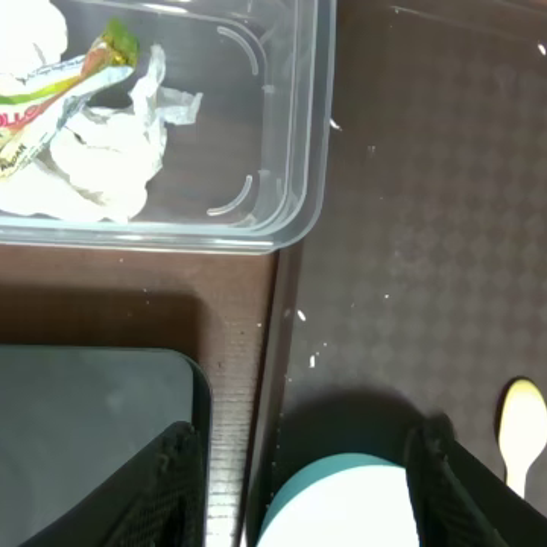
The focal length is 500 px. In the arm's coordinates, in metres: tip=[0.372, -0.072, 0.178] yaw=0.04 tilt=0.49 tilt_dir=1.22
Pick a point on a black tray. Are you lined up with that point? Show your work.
Black tray: at (518, 251)
Spot straight below the gripper: (232, 331)
Gap right in the picture ≈ 0.176 m
Gap up in the picture ≈ 0.048 m
Picture right, in the arm's axes = (cos(yaw), sin(yaw)) = (cos(0.04), sin(0.04)) = (0.999, 0.040)
Picture up, in the arm's axes = (-sin(yaw), cos(yaw)) = (-0.040, 0.999)
Move = gap right * picture right + gap up * picture up = 0.176 * (0.999, 0.040) + 0.048 * (-0.040, 0.999) = (0.174, 0.055) m
New position = tip + move = (0.372, -0.072) + (0.174, 0.055) = (0.546, -0.017) m
Distance to move = sqrt(0.174^2 + 0.055^2) = 0.182 m
Lined up (within 0.02 m)? 0.182 >= 0.02, so no
